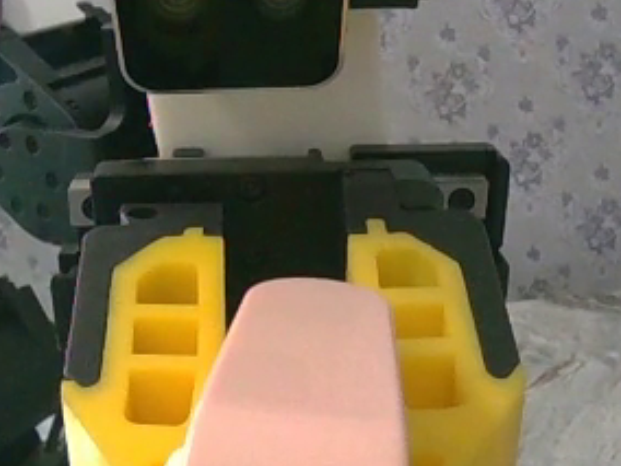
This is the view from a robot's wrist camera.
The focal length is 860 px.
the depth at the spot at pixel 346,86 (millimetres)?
roughly 183 millimeters

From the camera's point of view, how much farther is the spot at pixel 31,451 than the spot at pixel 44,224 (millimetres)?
roughly 152 millimeters

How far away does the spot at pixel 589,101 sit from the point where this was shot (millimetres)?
roughly 696 millimeters

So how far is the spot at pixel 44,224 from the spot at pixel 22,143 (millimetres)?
roughly 29 millimeters

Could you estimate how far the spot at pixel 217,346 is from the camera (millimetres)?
roughly 139 millimeters

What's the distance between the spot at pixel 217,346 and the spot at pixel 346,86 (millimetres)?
roughly 70 millimeters

